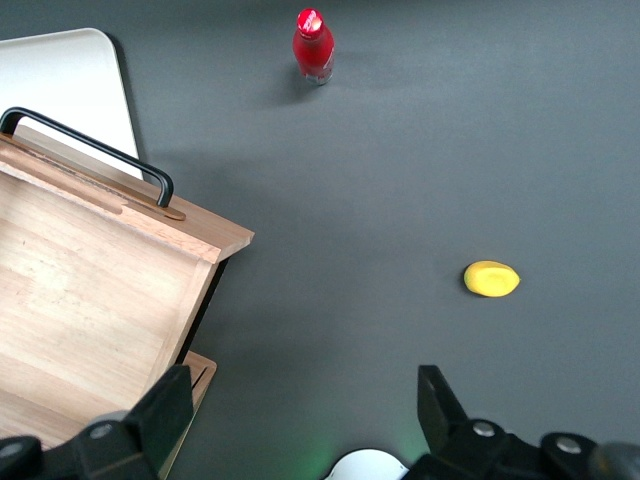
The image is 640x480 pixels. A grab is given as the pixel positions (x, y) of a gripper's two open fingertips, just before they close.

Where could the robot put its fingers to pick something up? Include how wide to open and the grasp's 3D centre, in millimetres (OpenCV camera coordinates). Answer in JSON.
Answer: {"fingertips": [[489, 297], [490, 255]], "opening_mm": 71, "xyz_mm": [270, 59, 628]}

